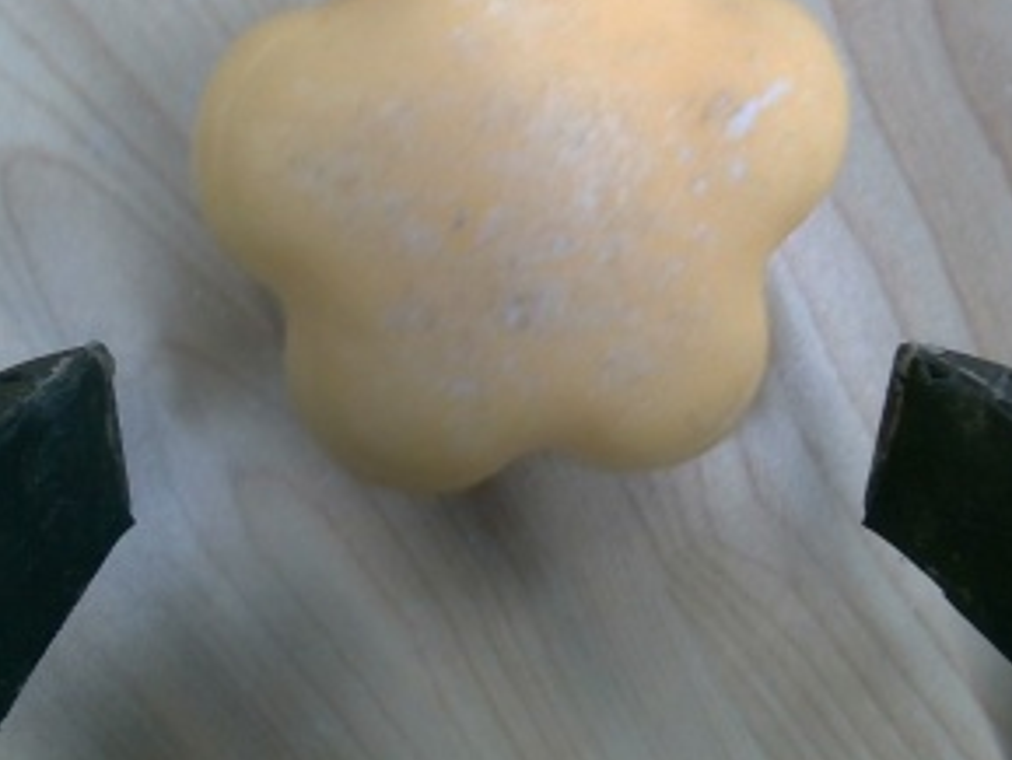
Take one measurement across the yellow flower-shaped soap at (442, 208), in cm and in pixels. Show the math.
Actual span ~ 5.8 cm
Endpoints: (204, 208), (807, 208)
Apparent span = 807 - 204 = 603 px
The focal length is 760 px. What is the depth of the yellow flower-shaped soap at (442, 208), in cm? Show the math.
Depth = focal length * actual span / apparent span = 760 * 5.8 / 603 = 7.3 cm
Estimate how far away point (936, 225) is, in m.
0.106
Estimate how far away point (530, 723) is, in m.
0.123
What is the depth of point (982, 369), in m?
0.074
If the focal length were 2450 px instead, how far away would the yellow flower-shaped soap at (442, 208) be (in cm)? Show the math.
Depth = focal length * actual span / apparent span = 2450 * 5.8 / 603 = 23.6 cm
